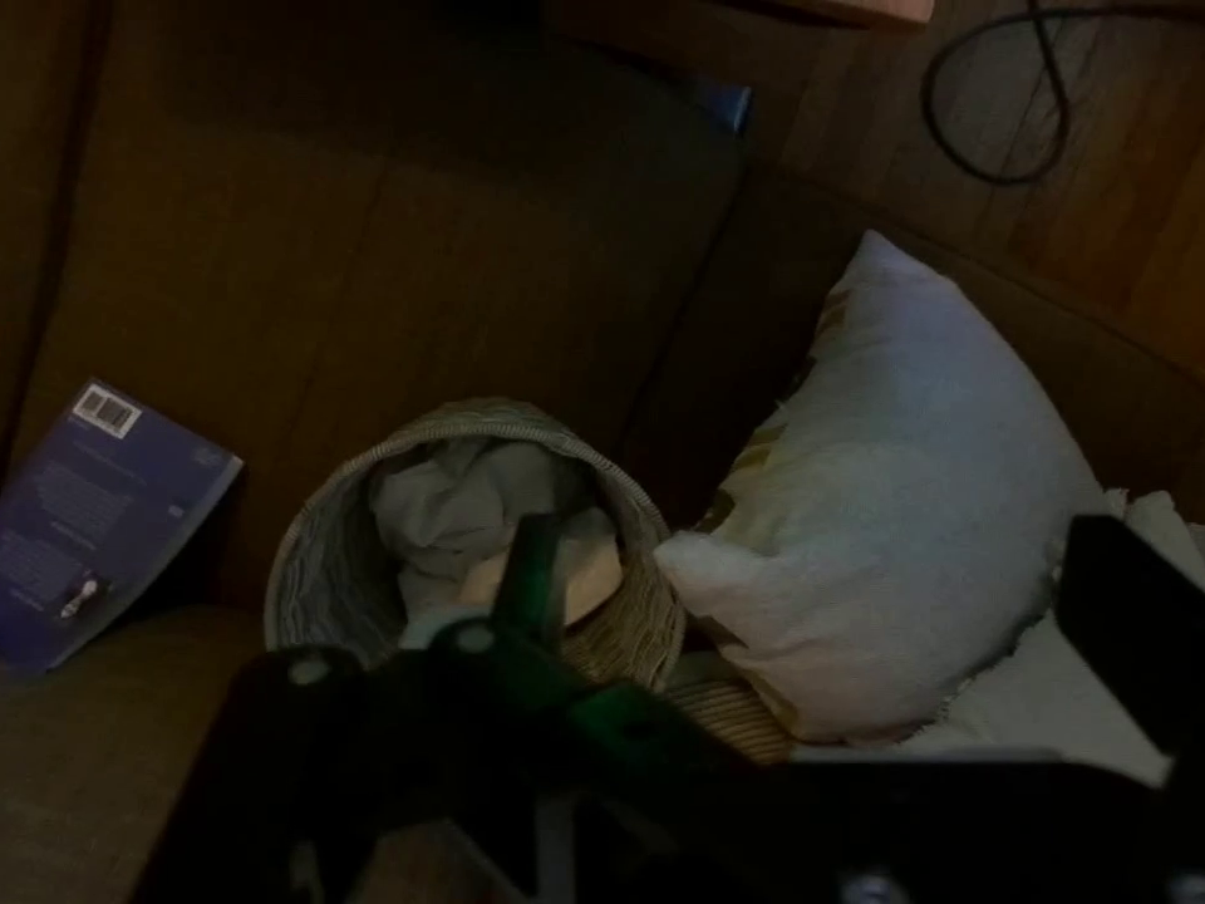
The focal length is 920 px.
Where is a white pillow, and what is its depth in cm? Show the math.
Position in the image: (910, 485)
Endpoints: (756, 432), (1035, 615)
Span in the image = √((1035 - 756)² + (615 - 432)²) = 334 px
Real span ≈ 24.5 cm
Depth = focal length × real span / span in the image = 920 × 24.5 / 334 = 67.5 cm
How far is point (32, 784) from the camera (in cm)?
69.6
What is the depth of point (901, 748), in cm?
63.0
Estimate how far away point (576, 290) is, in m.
0.83
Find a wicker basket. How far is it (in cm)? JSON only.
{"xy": [335, 604], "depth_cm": 73.2}
